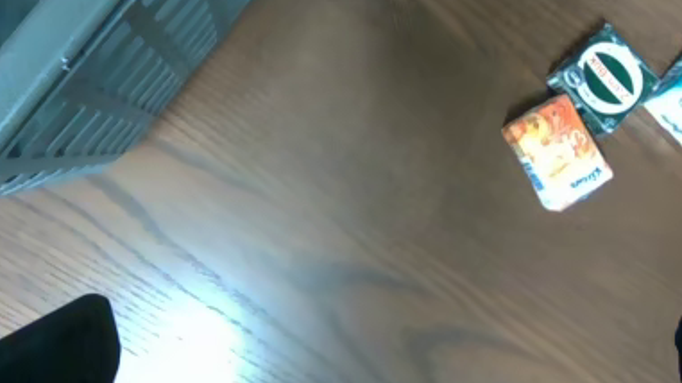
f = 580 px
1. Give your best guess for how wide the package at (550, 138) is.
The package at (550, 138) is roughly 2.1 inches across.
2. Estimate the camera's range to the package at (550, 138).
In camera coordinates, the package at (550, 138) has a depth of 16.9 inches.
